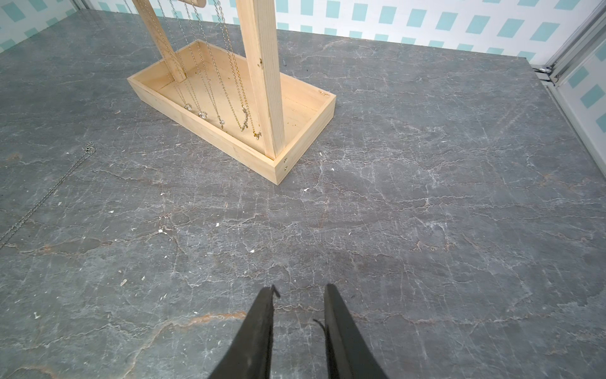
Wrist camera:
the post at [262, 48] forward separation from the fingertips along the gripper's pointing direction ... 13 cm
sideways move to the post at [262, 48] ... 3 cm to the left
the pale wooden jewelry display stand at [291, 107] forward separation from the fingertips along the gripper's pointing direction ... 31 cm
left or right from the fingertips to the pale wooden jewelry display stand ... left
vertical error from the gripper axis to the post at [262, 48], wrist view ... 10 cm up
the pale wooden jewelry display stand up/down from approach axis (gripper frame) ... 4 cm up
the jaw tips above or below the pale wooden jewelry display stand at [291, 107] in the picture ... below
